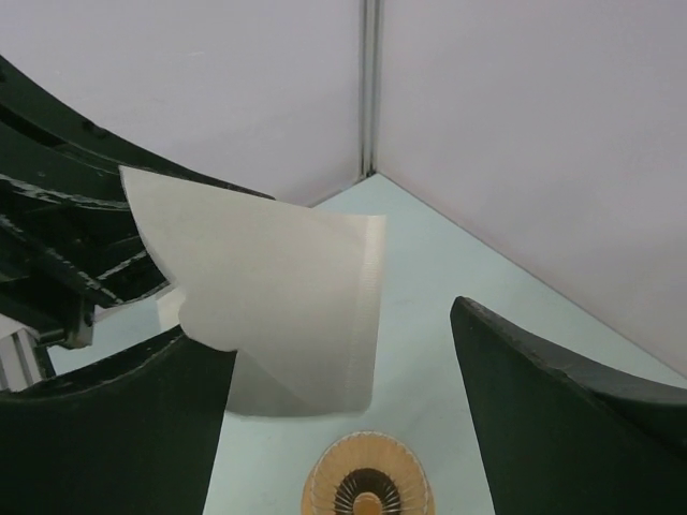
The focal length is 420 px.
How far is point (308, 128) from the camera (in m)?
0.826
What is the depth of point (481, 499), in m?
0.498
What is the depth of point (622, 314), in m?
0.639
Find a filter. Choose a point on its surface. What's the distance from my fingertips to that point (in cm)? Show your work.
Where the fingertips would meet: pixel (344, 307), depth ≈ 14.9 cm
Filter: pixel (368, 474), depth ≈ 39.1 cm
Forward = object depth - fingertip depth = 39.1 - 14.9 = 24.2 cm
Right of the fingertips ≈ 2.0 cm
Down from the fingertips ≈ 18.4 cm
Total distance = √(forward² + right² + down²) = √(24.2² + 2.0² + 18.4²) = 30.5 cm
